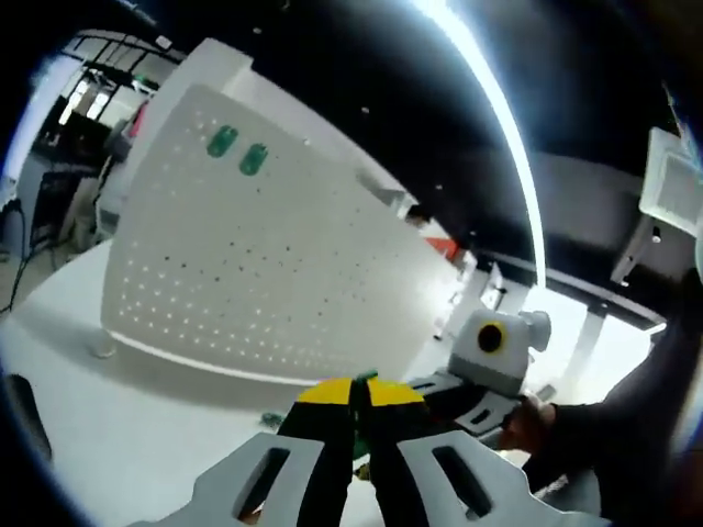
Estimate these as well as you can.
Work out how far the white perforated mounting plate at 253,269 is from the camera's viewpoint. 303 millimeters
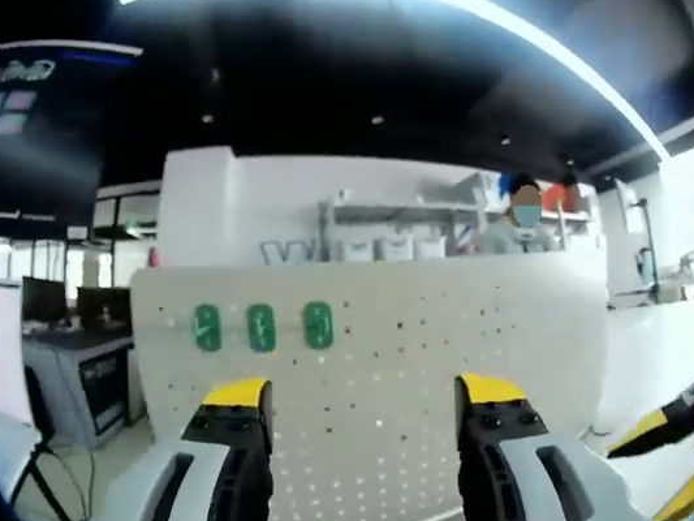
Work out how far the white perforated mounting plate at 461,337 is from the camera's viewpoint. 274 millimeters
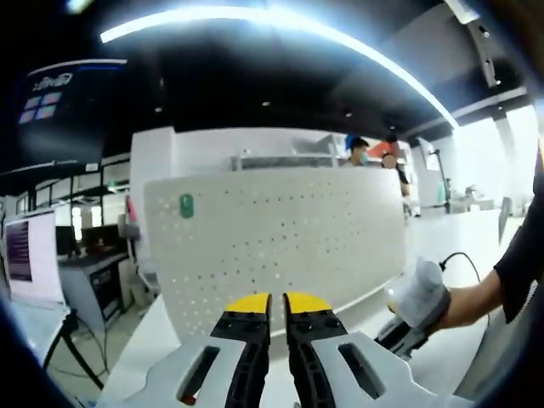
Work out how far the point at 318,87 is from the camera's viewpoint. 2164 millimeters
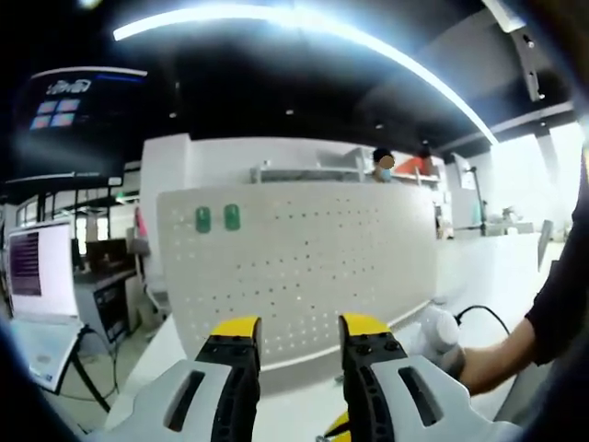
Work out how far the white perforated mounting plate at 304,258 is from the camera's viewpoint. 363 millimeters
